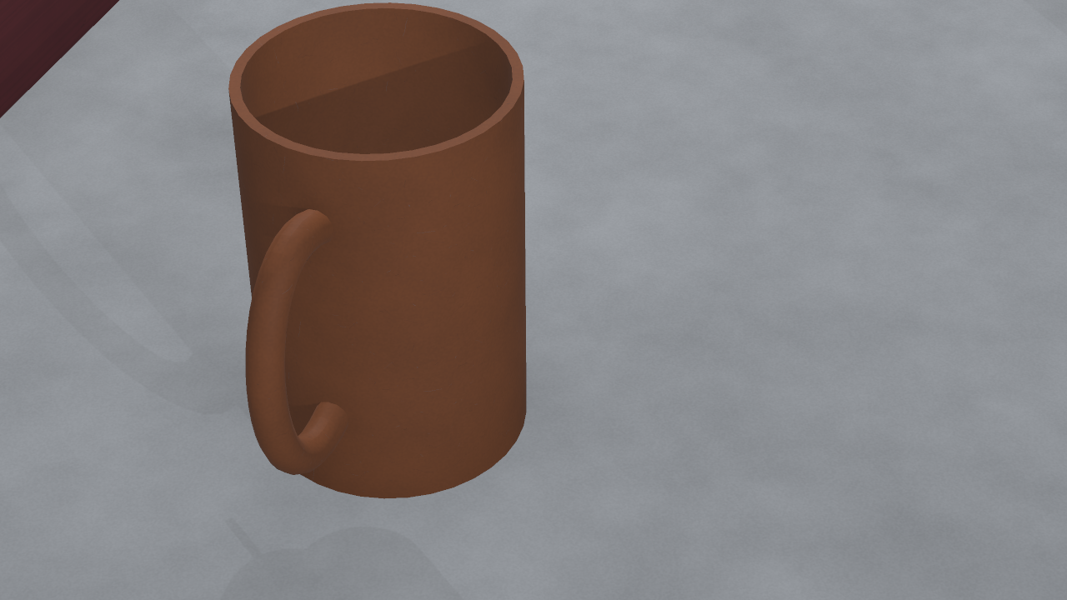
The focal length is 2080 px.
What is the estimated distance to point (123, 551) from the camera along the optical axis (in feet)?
1.863

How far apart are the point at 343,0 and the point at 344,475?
274 millimetres

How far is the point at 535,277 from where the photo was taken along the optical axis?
66.3 cm

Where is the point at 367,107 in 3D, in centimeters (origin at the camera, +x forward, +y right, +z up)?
(59.0, -4.7, 5.4)

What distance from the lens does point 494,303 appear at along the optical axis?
560 mm

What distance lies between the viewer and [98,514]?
0.579 metres

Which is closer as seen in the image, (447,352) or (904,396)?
(447,352)

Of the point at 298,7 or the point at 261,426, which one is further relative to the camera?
the point at 298,7

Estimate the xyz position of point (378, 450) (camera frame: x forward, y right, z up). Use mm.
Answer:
(573, -43, -41)

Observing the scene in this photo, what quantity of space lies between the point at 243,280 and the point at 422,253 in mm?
144

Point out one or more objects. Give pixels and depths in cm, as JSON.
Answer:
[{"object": "mug", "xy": [383, 246], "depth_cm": 52.9}]

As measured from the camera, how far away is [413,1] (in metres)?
0.799

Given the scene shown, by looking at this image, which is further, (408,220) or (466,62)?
(466,62)

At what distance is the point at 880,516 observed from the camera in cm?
57.8

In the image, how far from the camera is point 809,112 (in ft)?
2.419

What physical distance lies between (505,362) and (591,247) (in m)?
0.108

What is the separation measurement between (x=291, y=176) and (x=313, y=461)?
79mm

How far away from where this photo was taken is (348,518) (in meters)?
0.578
